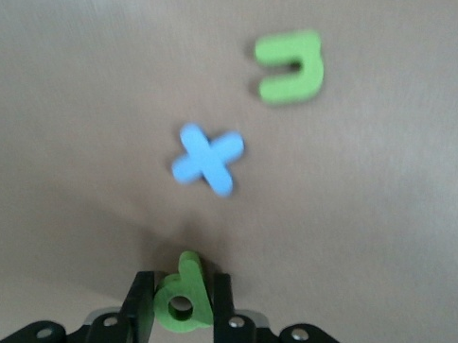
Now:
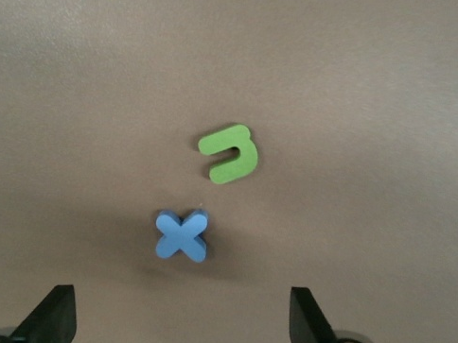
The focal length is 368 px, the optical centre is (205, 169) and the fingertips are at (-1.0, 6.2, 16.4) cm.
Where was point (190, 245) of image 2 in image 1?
[216, 171]
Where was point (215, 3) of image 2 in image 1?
out of view
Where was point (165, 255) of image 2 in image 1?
[182, 177]
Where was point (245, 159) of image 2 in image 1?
[308, 78]
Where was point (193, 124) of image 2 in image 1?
[254, 24]
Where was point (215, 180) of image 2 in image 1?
[265, 100]
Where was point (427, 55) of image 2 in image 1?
out of view
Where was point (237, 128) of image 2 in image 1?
[306, 35]
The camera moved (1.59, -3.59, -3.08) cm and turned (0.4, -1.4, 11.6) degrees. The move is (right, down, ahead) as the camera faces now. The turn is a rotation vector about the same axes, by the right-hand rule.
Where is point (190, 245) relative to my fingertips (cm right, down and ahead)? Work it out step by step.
In image 1: (216, 171)
Lens distortion: small
Without the rotation = (216, 171) rotated by (-0.4, 1.4, -11.6) degrees = (225, 170)
Parallax in y = 170 - 245 = -75 px
Pixels from centre = 170 - 169 = 1 px
Depth = (focal length * move down - pixels from centre * move ahead) / parallax = (368 * (-3.59) - 1 * (-3.08)) / (-75) = (-1321.12 - (-3.08)) / (-75) = -1318.04 / (-75) = 17.6 cm
Right of the camera = (x - centre x) * depth / focal length = (190 - 205) * 17.6 / 368 = -0.7 cm
Down from the camera = (y - centre y) * depth / focal length = (245 - 169) * 17.6 / 368 = 3.6 cm
Offset = (right, down, depth) - fingertips = (-0.7, 3.6, 17.6) - (-1.0, 6.2, 16.4) = (0.3, -2.6, 1.2) cm
Between the fingers? no
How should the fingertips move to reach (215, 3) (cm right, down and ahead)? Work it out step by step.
In image 1: out of view, so can't triangulate
Depth by eye: about 15.9 cm
Right of the camera = (x - centre x) * depth / focal length = (215 - 205) * 15.9 / 368 = 0.4 cm
Down from the camera = (y - centre y) * depth / focal length = (3 - 169) * 15.9 / 368 = -7.2 cm
Offset = (right, down, depth) - fingertips = (0.4, -7.2, 15.9) - (-1.0, 6.2, 16.4) = (1.4, -13.4, -0.5) cm
Between the fingers? no
